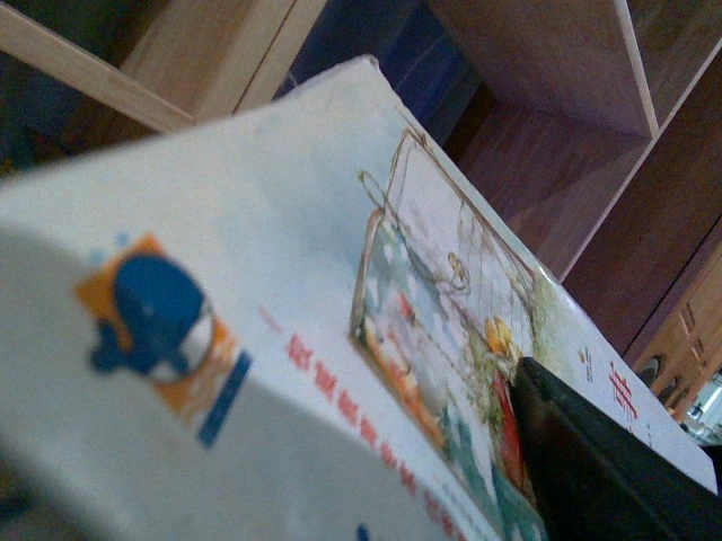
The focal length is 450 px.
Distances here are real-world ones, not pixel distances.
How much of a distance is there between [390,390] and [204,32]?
293 mm

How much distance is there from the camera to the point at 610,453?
0.068 m

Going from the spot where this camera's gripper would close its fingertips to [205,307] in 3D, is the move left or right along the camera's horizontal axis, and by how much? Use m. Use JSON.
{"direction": "left", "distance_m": 0.030}

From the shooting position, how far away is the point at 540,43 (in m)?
0.594

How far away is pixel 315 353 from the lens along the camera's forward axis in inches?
2.68

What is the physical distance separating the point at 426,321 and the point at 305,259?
0.090 feet

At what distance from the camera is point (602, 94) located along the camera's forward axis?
24.20 inches

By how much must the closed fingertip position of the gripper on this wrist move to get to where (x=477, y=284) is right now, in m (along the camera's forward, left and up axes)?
(0.006, -0.019, 0.019)

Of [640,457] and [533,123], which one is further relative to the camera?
[533,123]

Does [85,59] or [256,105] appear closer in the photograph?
[85,59]

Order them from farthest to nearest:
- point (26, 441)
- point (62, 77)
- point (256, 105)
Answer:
point (256, 105) > point (62, 77) > point (26, 441)

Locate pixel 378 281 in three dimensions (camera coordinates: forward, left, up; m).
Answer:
(0.081, -0.003, -0.001)

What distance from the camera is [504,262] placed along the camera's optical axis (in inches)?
5.00

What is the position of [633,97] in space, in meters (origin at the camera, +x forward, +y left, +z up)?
(0.579, -0.355, 0.233)

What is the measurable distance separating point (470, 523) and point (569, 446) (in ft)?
0.072

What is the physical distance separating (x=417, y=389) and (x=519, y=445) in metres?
0.028

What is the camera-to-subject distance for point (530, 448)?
87 mm

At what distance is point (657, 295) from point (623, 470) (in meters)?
0.797

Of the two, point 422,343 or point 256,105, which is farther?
point 256,105

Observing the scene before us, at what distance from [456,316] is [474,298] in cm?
1.2

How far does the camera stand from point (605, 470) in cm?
6.7

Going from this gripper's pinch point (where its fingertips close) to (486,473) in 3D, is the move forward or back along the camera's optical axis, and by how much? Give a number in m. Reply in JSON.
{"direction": "back", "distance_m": 0.027}

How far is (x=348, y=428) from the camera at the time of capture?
0.212ft

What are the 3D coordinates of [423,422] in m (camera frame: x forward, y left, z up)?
(0.072, -0.010, -0.023)

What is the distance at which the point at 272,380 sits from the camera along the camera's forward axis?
6.2 cm

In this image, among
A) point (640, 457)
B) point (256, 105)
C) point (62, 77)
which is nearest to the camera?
point (640, 457)

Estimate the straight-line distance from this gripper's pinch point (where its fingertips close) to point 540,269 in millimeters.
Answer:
69
